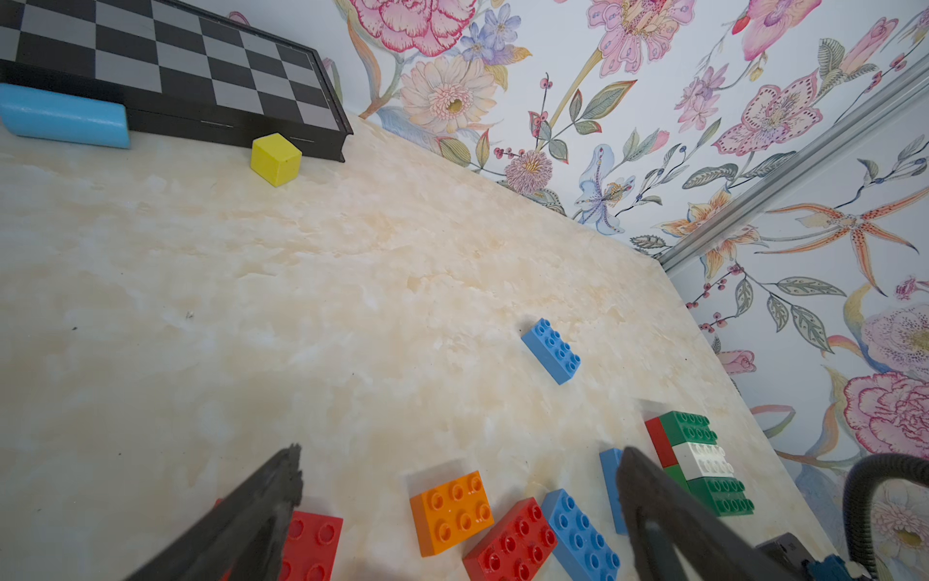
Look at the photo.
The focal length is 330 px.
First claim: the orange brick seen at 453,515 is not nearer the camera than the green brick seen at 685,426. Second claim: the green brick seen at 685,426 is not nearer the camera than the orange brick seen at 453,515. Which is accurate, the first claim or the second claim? the second claim
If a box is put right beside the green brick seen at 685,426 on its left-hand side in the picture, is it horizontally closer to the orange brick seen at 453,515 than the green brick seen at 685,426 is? yes
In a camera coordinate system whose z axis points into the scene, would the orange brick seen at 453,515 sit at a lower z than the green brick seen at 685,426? yes
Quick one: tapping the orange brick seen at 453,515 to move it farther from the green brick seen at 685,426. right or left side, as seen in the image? right
